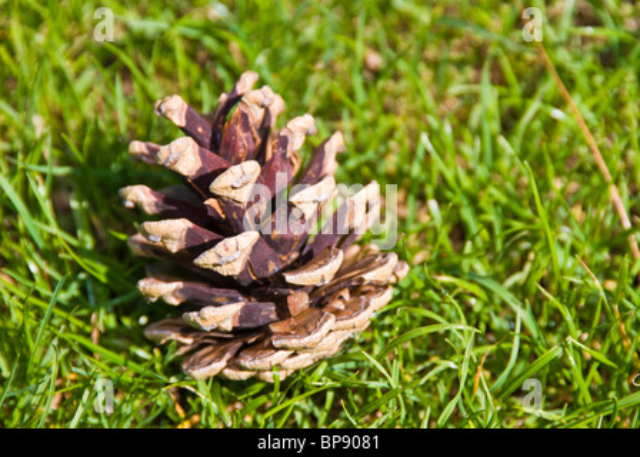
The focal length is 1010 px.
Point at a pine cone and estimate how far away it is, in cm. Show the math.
Position in the image: (249, 243)
Opposite edges: (177, 97), (300, 366)
Size in the image = sqrt((300 - 177)^2 + (366 - 97)^2) = 296 px
True size ≈ 5.8 cm
Distance from the camera = focal length * true size / size in the image = 1010 * 5.8 / 296 = 19.8 cm
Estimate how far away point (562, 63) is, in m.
0.259
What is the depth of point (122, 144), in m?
0.246
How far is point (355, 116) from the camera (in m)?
0.254
